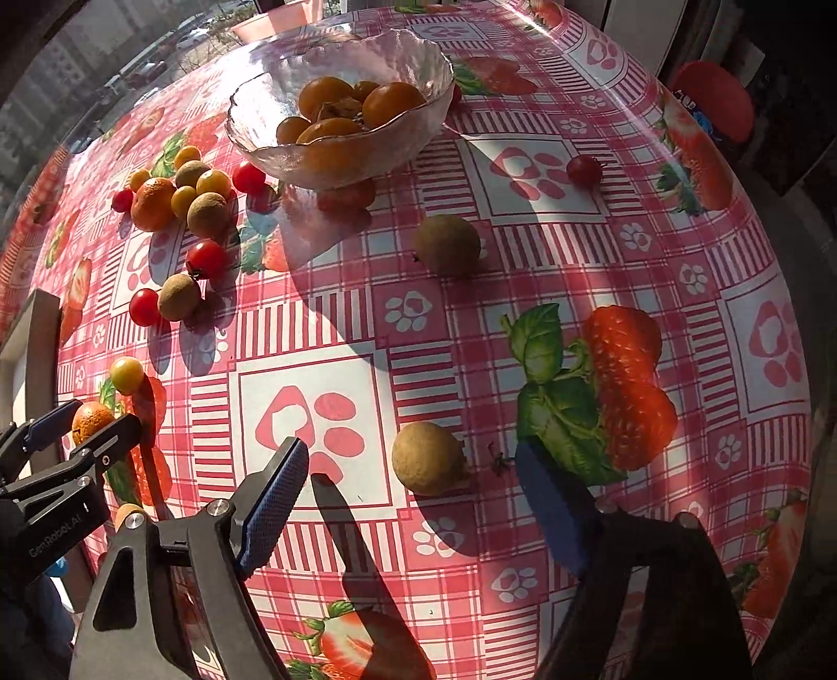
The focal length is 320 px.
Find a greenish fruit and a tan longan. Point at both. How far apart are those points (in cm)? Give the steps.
Greenish fruit: pixel (448, 244), depth ~ 11.8 cm
Tan longan: pixel (429, 459), depth ~ 10.1 cm
Difference across the image ~ 7.7 cm
Depth difference = 11.8 - 10.1 = 1.7 cm
Distance = sqrt(difference across the image**2 + depth difference**2) = sqrt(7.7**2 + 1.7**2) = 7.9 cm
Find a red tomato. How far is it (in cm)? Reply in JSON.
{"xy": [584, 170], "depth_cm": 13.1}
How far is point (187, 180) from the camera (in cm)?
14.7
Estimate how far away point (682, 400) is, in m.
0.113
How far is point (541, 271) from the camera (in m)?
0.134
